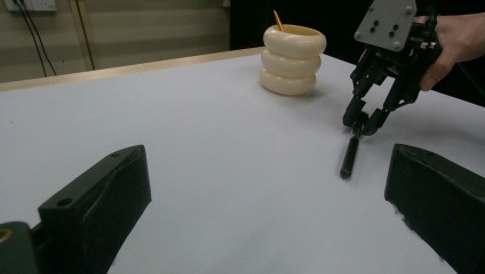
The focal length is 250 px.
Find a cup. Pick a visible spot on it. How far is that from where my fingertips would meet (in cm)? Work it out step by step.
Where the fingertips would meet: at (263, 153), depth ≈ 11.4 cm
Cup: at (295, 46), depth ≈ 37.2 cm
Forward = object depth - fingertip depth = 37.2 - 11.4 = 25.8 cm
Right of the fingertips ≈ 7.0 cm
Down from the fingertips ≈ -14.5 cm
Straight-line distance = √(forward² + right² + down²) = √(25.8² + 7.0² + (-14.5)²) = 30.4 cm
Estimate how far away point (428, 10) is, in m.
0.26
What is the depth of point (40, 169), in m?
0.23
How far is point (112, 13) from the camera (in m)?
1.33
